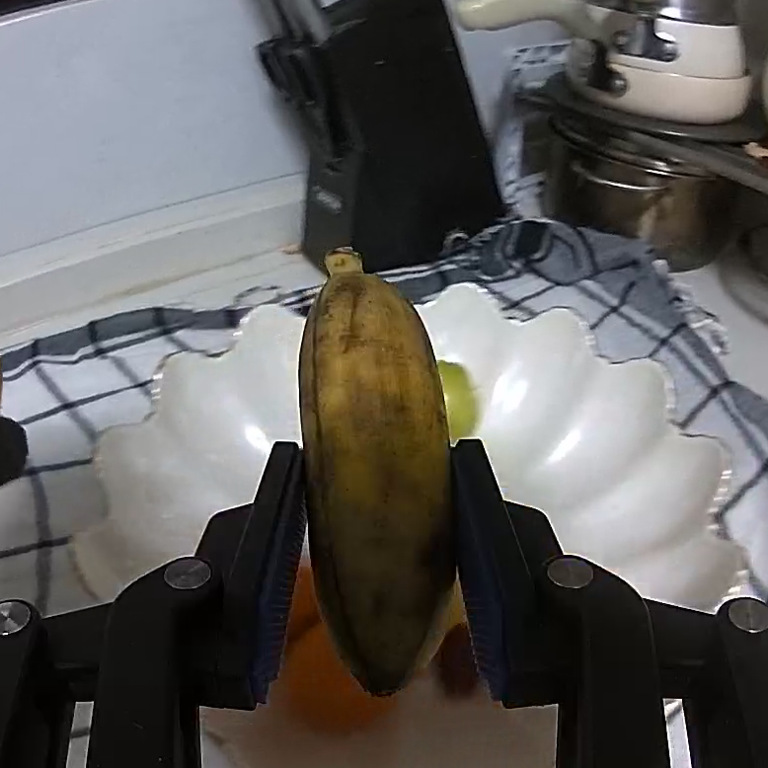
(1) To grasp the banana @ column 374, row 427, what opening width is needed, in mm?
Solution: 26mm
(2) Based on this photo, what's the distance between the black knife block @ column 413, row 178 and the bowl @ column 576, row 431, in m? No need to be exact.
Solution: 0.24m
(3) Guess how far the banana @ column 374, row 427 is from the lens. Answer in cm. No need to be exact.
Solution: 10cm
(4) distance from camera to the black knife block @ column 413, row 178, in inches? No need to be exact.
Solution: 18in
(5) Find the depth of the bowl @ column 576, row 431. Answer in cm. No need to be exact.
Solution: 31cm
